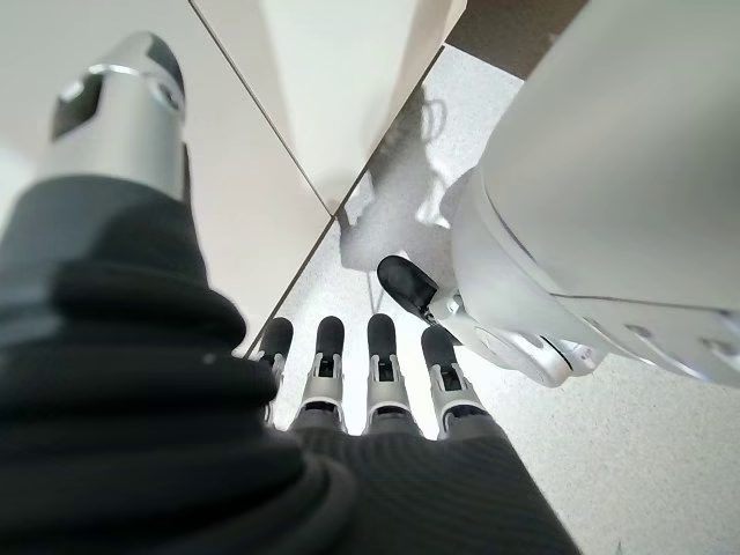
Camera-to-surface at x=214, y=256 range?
~33.8 centimeters

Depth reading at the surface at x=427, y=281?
~56.5 centimeters

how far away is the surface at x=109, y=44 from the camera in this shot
~16.4 centimeters

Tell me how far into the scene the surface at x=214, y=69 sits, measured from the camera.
~22.2 centimeters

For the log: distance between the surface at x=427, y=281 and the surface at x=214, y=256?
~34.3 centimeters

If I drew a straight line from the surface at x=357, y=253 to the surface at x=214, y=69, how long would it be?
~40.4 centimeters

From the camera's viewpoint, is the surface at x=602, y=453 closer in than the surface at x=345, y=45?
no

